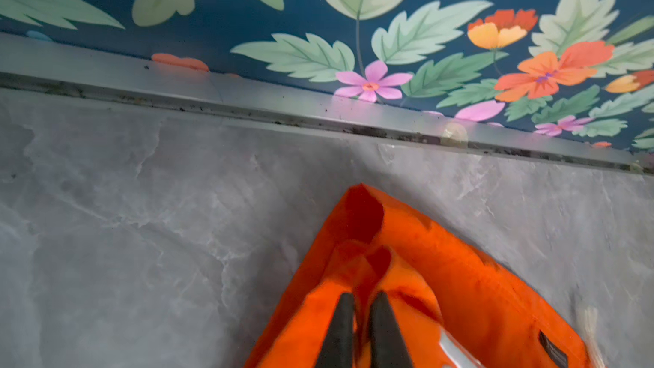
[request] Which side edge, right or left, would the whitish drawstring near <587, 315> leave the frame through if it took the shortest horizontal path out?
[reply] right
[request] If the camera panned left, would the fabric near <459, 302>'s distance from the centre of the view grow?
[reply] yes
